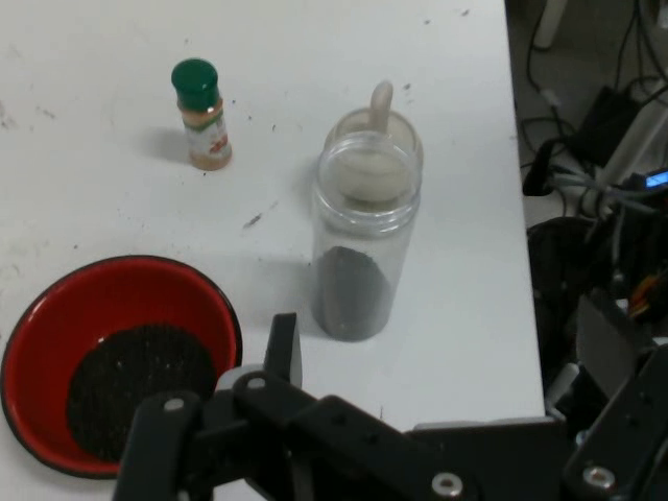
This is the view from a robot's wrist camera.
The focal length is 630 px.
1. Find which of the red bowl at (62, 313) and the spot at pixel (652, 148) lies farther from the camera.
The spot at pixel (652, 148)
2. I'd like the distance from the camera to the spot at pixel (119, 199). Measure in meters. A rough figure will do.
Approximately 0.55 m
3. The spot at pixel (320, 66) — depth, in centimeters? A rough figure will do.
Approximately 65 cm
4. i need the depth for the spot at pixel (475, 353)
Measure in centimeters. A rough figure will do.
Approximately 49 cm
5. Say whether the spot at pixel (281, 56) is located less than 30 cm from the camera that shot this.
No
